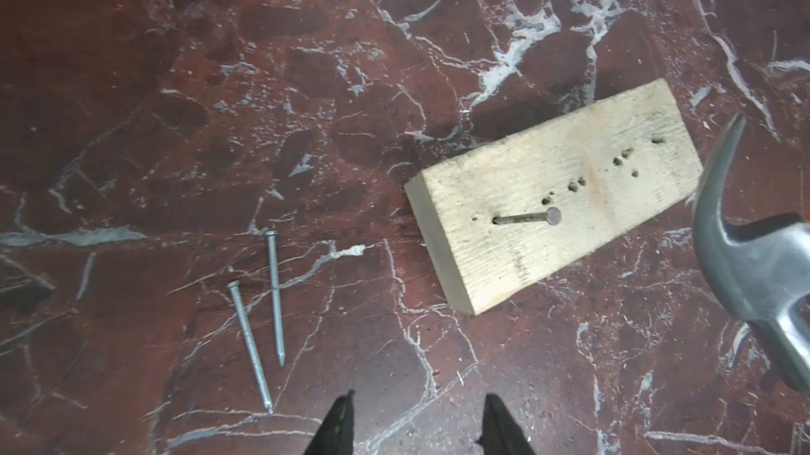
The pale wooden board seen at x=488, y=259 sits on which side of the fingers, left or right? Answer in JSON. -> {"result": "right"}
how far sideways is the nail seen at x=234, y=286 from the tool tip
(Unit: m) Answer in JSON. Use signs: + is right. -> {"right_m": -0.098}
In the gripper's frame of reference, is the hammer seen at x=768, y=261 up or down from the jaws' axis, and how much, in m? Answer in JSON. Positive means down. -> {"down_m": -0.003}
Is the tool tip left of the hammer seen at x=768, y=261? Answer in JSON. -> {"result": true}
